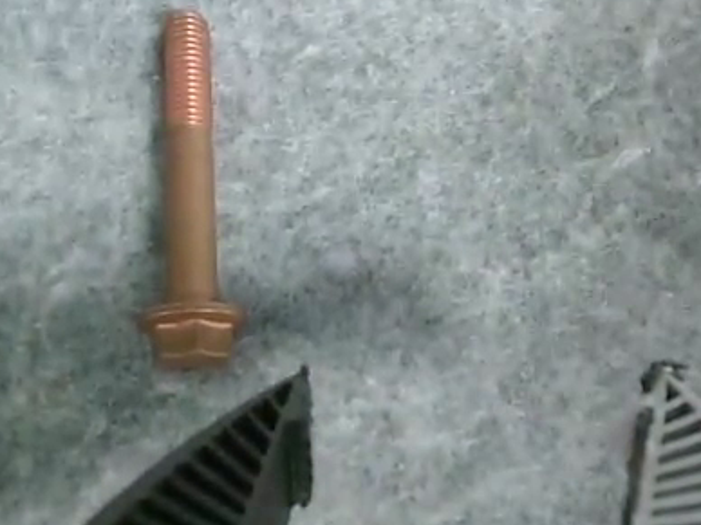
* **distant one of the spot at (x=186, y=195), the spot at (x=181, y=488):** the spot at (x=186, y=195)
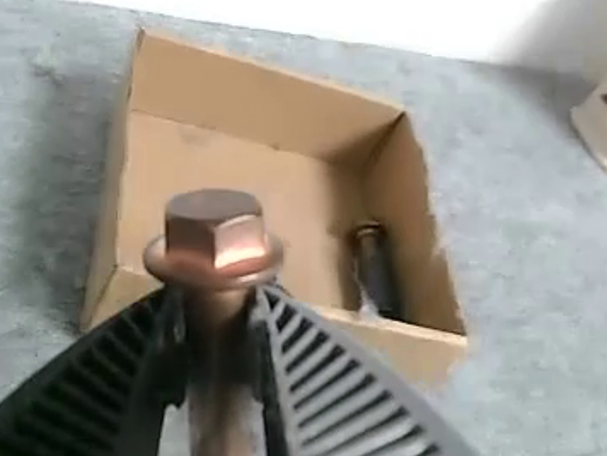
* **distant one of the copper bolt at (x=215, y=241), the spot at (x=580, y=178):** the spot at (x=580, y=178)
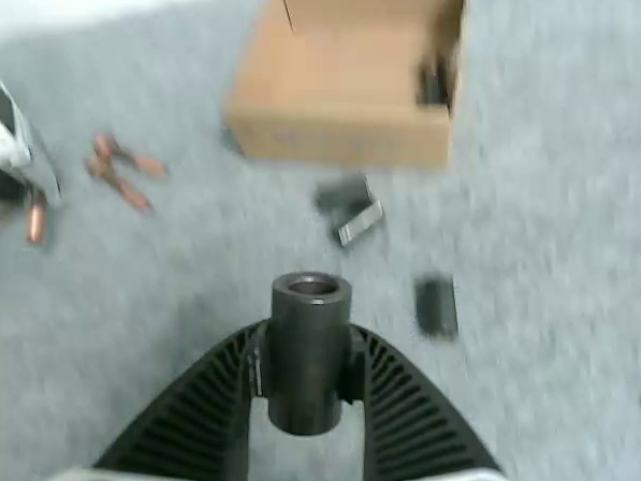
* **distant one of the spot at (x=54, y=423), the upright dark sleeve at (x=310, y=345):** the spot at (x=54, y=423)
